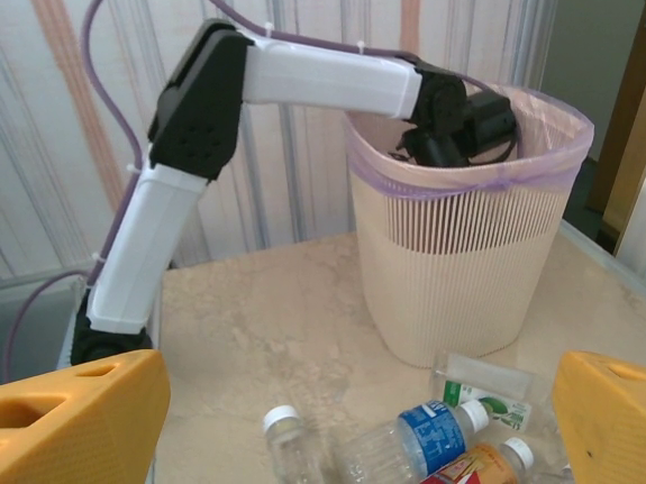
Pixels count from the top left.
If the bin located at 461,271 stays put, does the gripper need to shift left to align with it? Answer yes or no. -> no
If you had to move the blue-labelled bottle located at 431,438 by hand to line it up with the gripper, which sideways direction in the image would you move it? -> left
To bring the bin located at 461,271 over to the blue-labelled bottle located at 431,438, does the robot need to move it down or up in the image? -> down
